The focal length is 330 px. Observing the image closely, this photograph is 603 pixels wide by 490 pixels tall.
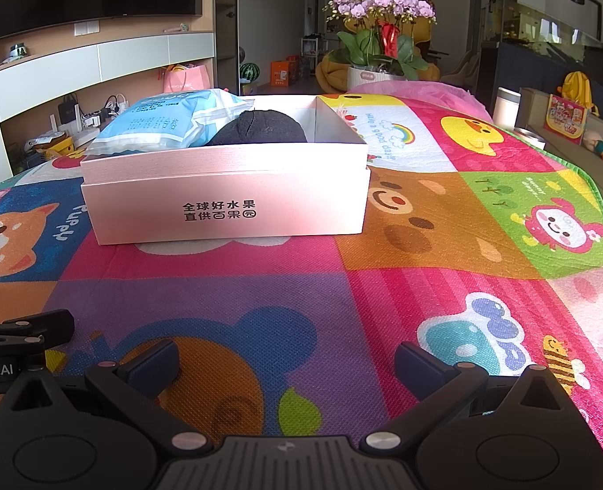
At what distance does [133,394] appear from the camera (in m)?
0.07

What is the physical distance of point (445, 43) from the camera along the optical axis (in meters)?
3.91

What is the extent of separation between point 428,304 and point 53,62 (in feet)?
4.86

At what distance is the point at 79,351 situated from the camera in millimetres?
139

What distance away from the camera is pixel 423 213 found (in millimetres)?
280

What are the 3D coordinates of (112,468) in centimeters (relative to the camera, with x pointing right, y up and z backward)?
(-3.2, -3.8, -4.0)

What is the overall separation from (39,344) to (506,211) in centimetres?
41.5

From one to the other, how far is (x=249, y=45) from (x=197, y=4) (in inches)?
58.15

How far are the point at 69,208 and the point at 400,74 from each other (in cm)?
109.2

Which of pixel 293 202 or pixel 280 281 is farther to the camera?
pixel 293 202

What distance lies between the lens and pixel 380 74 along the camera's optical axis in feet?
3.35

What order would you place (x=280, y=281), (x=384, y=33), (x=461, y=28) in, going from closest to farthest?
(x=280, y=281) → (x=384, y=33) → (x=461, y=28)

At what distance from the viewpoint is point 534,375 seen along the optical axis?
6.9cm

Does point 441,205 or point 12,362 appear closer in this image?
point 12,362

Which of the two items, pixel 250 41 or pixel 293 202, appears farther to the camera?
pixel 250 41

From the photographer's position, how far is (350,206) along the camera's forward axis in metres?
0.22

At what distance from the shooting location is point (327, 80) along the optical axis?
68.88 inches

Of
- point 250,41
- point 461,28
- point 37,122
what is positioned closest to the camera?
point 37,122

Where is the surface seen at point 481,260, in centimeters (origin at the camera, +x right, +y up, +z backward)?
(14.5, -1.1, -23.7)

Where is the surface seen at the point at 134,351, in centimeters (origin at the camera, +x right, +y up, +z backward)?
(-8.4, -5.3, -14.5)

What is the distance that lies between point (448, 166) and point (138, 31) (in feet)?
6.23

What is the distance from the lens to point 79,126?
135.2 cm

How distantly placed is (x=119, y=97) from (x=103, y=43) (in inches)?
22.55
